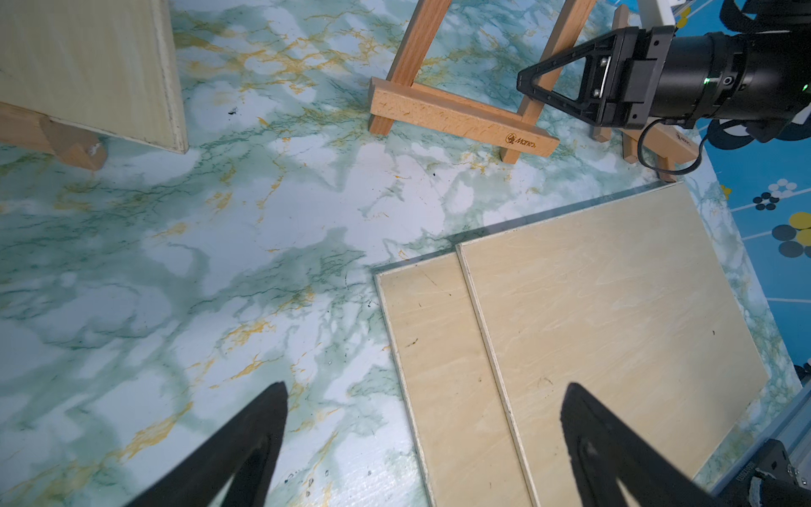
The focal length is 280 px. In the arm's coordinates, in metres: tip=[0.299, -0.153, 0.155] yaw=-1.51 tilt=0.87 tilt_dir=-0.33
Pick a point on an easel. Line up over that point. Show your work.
Easel: at (406, 101)
Where the gripper would land: (345, 364)
Error right in the image ≈ 0.026 m
Error up in the image ≈ 0.191 m
Image right, in the arm's axes = (cos(yaw), sin(yaw)) = (cos(-1.51), sin(-1.51)) = (0.061, -0.998)
Image up, in the arm's axes = (-sin(yaw), cos(yaw)) = (0.998, 0.061)
Move = error right × image right + error up × image up = 0.026 × (0.061, -0.998) + 0.191 × (0.998, 0.061) = (0.192, -0.014) m
New position = tip + move = (0.299, -0.153) + (0.192, -0.014) = (0.491, -0.167) m
Length of the move = √(0.192² + (-0.014)²) = 0.193 m
Lined up before the move (within 0.02 m)? 0.193 ≥ 0.02, so no
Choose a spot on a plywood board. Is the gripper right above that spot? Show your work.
Plywood board: at (471, 467)
Where the gripper would land: (345, 364)
Error right in the image ≈ 0.105 m
Error up in the image ≈ -0.078 m
Image right, in the arm's axes = (cos(yaw), sin(yaw)) = (cos(-1.51), sin(-1.51)) = (0.061, -0.998)
Image up, in the arm's axes = (-sin(yaw), cos(yaw)) = (0.998, 0.061)
Move = error right × image right + error up × image up = 0.105 × (0.061, -0.998) + (-0.078) × (0.998, 0.061) = (-0.071, -0.110) m
New position = tip + move = (0.299, -0.153) + (-0.071, -0.110) = (0.228, -0.263) m
Length of the move = √((-0.071)² + (-0.110)²) = 0.131 m
Lined up (within 0.02 m)? 0.131 ≥ 0.02, so no
